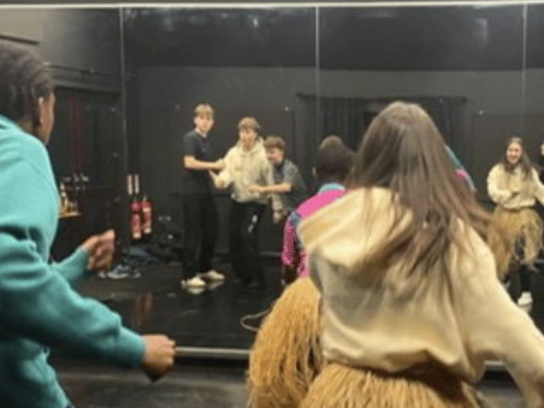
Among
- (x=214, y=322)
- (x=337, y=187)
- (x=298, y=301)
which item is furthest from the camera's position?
(x=214, y=322)

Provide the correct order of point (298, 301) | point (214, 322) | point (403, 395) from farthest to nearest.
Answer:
point (214, 322) → point (298, 301) → point (403, 395)

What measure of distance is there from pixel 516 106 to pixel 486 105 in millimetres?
177

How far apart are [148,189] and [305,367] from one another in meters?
3.60

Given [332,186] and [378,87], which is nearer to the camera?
[332,186]

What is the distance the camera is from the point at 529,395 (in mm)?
1403

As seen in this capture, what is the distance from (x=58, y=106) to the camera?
17.9 feet

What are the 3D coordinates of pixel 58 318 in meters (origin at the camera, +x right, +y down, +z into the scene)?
(-0.37, 0.20, 1.32)

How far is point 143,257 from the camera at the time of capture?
5844 mm

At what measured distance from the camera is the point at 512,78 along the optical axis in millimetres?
4548

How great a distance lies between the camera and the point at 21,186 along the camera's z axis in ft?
4.35

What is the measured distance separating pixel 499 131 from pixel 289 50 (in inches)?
56.6

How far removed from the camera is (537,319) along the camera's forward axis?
4.71m

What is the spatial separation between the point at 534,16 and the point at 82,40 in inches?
114

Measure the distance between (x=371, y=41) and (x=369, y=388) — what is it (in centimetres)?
332

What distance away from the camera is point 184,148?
5429 mm

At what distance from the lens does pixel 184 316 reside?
535 cm

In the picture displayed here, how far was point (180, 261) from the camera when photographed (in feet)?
18.8

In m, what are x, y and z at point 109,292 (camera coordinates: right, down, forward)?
(-1.24, 0.67, 5.79)

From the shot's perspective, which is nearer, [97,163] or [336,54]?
[336,54]

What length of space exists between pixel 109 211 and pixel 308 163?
164cm

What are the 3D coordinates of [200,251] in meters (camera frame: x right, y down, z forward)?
(-0.54, 0.36, 5.70)

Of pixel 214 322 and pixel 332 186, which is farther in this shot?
pixel 214 322
